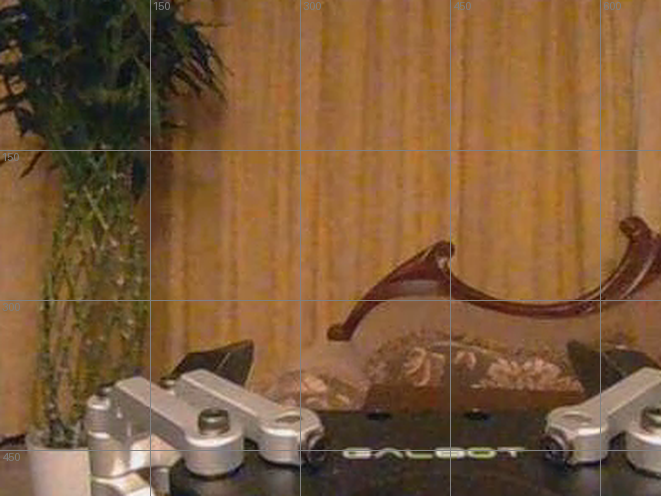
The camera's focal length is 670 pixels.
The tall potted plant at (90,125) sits 1.92 metres from the camera.
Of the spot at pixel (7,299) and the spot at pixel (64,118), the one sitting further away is the spot at pixel (7,299).
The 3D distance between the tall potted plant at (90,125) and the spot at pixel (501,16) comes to 1.50 metres.
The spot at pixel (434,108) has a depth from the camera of 2.46 metres.
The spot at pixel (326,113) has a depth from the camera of 2.53 metres.
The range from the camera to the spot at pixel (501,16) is 2.39 metres.
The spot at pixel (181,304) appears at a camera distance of 2.66 metres.
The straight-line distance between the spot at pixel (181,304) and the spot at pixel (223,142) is 0.65 metres.
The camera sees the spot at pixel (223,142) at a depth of 2.59 metres.
